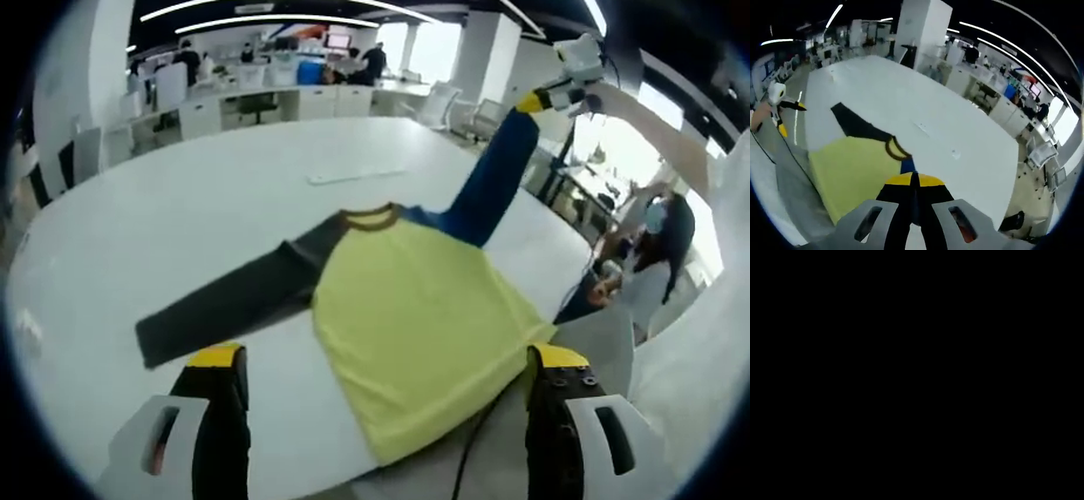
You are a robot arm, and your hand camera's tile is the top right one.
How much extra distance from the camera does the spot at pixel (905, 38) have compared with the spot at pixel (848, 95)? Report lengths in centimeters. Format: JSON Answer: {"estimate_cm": 169.1}
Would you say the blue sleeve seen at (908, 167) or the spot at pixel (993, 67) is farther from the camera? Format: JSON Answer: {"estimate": "spot at pixel (993, 67)"}
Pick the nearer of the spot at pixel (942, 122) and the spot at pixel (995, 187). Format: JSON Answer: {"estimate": "spot at pixel (995, 187)"}
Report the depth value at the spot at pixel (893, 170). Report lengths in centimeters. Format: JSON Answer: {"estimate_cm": 40.1}
